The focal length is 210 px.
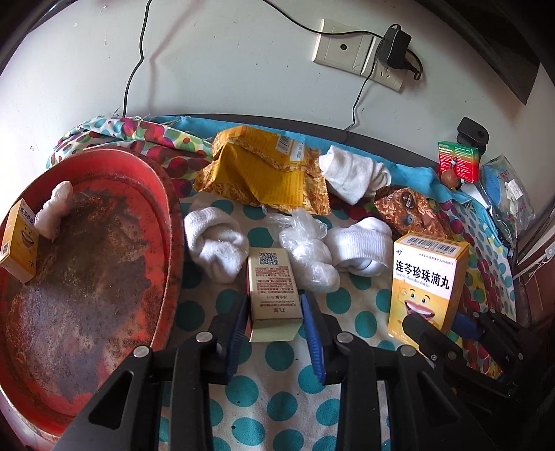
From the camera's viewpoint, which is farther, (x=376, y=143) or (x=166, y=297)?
(x=376, y=143)

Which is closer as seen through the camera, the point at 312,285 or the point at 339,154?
the point at 312,285

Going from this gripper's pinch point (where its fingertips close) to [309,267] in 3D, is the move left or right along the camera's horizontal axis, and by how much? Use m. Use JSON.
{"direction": "right", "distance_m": 0.026}

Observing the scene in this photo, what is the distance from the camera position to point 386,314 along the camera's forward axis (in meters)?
0.169

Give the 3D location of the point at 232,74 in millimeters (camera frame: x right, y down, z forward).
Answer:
(-67, -268, 264)

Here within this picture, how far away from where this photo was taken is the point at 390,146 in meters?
0.366

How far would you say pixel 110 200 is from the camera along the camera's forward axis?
189 mm

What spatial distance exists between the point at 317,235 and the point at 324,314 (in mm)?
76

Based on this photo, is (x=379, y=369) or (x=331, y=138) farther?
(x=331, y=138)

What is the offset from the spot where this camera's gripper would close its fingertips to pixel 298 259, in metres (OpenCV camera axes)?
(0.018, -0.021, 0.020)

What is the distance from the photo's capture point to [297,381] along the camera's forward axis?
0.131m

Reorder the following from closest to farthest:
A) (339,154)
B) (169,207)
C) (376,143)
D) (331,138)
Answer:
(169,207)
(339,154)
(331,138)
(376,143)

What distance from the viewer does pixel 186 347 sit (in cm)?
7.1

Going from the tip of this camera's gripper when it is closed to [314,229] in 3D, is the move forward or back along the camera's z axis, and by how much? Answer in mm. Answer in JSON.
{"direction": "forward", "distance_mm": 31}

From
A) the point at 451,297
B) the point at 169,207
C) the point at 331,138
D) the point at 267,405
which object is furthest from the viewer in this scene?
the point at 331,138

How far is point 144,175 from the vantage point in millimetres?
187

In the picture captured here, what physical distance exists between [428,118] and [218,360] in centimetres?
51.9

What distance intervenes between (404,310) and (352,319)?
0.157ft

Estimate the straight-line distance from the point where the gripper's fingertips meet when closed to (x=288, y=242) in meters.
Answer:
0.043

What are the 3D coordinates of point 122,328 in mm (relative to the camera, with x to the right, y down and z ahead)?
(-121, 71, 127)

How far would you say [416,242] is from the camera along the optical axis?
0.379ft

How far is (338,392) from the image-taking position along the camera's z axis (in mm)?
128

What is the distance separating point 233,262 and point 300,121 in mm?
312

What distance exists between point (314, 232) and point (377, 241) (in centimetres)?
5.3

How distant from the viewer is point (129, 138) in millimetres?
233

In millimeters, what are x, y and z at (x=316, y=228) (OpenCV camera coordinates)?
(33, -9, 162)

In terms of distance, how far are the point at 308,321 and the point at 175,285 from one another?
8.3cm
